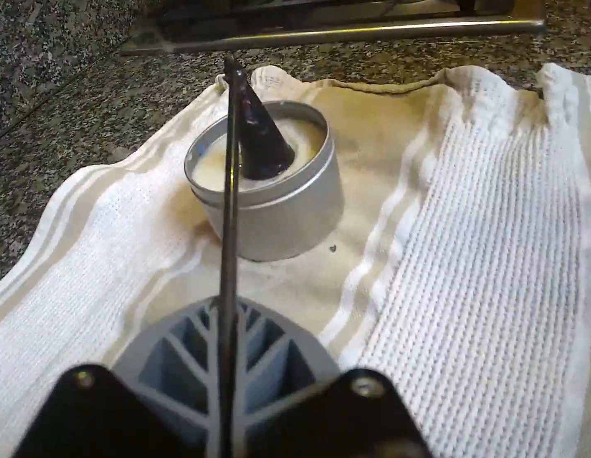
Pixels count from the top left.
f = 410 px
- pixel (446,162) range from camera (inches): 9.2
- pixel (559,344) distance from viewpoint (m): 0.158
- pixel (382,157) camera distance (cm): 25.2
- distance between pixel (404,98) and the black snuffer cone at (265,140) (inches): 5.6
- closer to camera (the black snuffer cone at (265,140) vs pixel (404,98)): black snuffer cone at (265,140)
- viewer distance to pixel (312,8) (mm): 432
